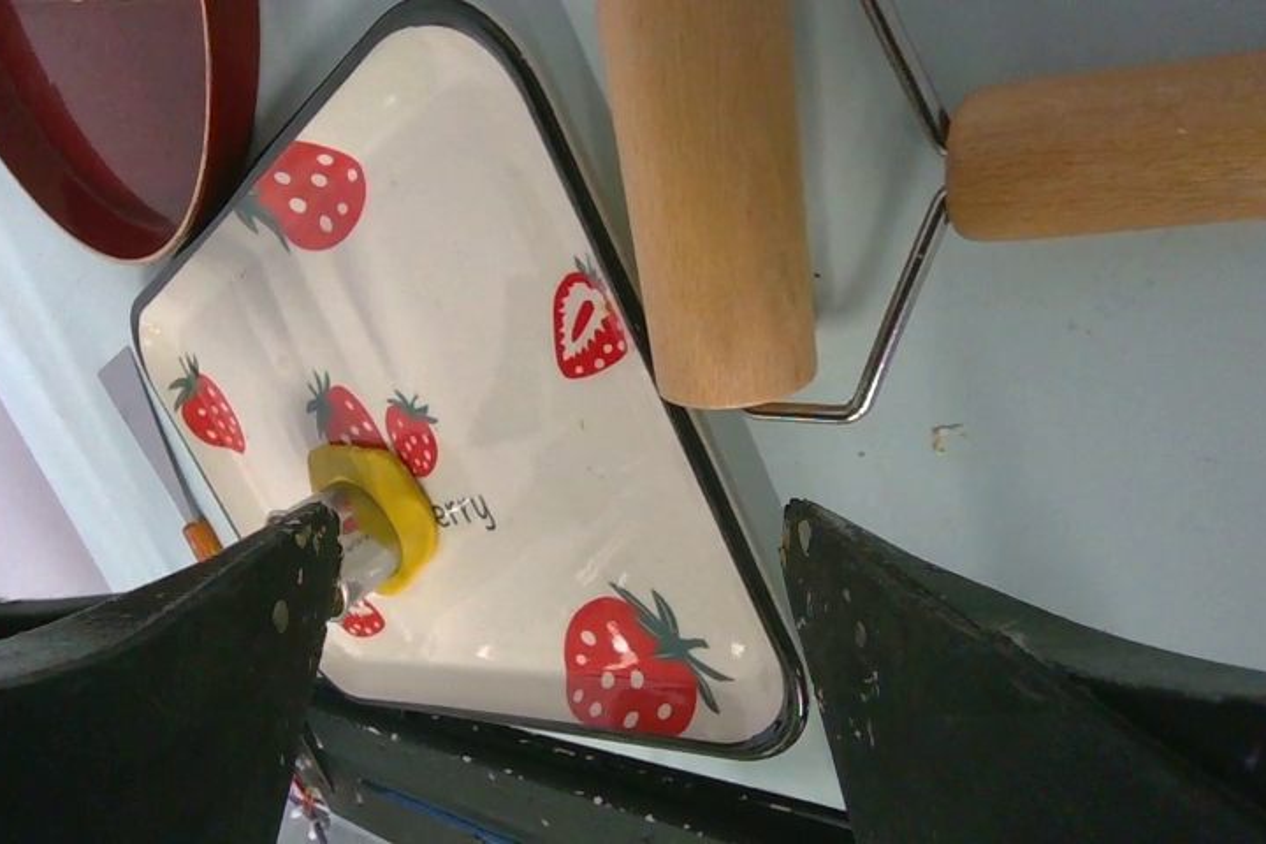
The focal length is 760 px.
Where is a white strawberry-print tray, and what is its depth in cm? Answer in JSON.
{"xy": [382, 315], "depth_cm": 30.4}
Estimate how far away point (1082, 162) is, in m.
0.124
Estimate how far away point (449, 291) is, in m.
0.272
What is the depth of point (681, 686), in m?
0.283
